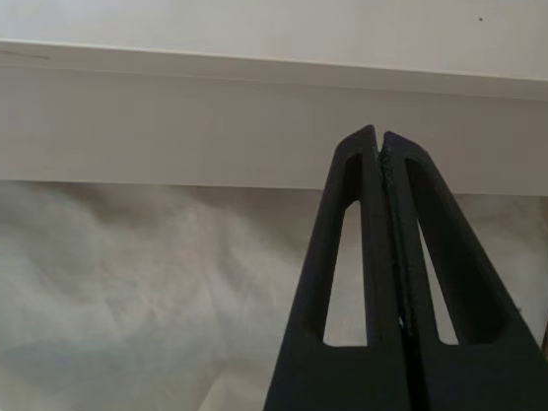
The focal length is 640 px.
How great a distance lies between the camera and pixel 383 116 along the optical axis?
0.353 m

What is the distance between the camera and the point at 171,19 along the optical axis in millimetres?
335

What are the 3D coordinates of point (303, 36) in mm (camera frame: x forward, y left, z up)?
(339, -16, 90)

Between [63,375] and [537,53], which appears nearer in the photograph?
[537,53]

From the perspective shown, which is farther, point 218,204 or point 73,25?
point 218,204

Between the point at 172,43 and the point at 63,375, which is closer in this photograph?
the point at 172,43

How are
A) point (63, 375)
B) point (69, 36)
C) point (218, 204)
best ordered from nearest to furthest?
1. point (69, 36)
2. point (218, 204)
3. point (63, 375)

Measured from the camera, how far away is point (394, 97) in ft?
1.123

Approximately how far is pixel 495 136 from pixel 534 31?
0.230 ft

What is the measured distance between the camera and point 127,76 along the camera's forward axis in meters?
0.324

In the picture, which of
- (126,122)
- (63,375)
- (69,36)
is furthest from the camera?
(63,375)

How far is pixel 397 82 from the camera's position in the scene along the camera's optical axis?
335mm

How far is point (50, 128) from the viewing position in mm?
349

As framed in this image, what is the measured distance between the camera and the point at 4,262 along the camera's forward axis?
0.632m

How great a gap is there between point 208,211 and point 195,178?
0.749ft

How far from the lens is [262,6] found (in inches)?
13.90

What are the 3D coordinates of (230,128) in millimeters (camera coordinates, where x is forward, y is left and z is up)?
(356, 23, 43)

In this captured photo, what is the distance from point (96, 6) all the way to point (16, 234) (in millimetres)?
357

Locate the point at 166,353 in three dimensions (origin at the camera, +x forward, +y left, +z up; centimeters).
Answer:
(68.7, 11.1, -15.3)

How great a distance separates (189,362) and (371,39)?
0.459m

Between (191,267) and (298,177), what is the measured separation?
10.61 inches

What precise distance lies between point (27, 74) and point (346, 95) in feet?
0.526

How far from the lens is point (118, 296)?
0.647 meters
